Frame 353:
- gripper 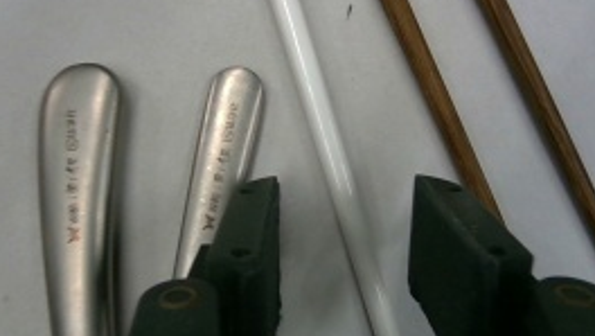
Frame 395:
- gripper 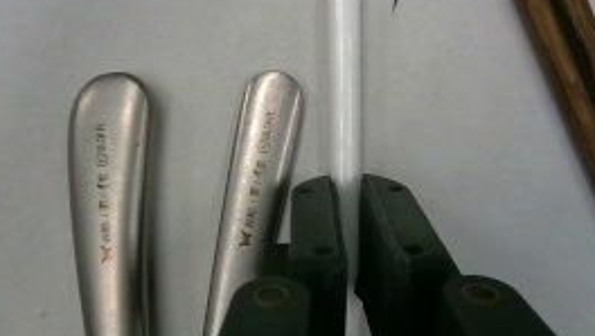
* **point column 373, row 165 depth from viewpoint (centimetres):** 11.0
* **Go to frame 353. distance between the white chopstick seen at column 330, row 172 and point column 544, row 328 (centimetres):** 6.5
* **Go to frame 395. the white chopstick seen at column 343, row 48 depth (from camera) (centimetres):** 10.9
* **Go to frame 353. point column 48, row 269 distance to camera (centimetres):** 10.8
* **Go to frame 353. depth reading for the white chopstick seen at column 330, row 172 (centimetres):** 11.9
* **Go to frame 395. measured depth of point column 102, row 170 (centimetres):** 10.6
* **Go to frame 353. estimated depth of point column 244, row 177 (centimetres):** 11.6
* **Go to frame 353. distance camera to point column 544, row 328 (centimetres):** 6.2
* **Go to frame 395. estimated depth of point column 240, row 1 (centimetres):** 11.0
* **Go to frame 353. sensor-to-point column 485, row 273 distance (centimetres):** 7.0
